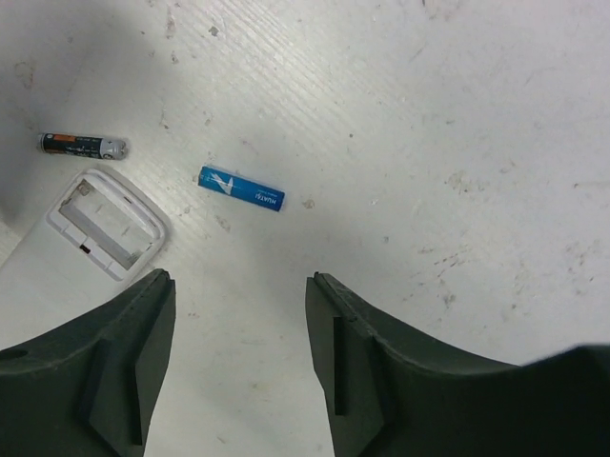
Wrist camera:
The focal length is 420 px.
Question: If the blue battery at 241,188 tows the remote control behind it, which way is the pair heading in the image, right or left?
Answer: Right

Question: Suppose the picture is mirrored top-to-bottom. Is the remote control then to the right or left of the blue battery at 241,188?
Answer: Left

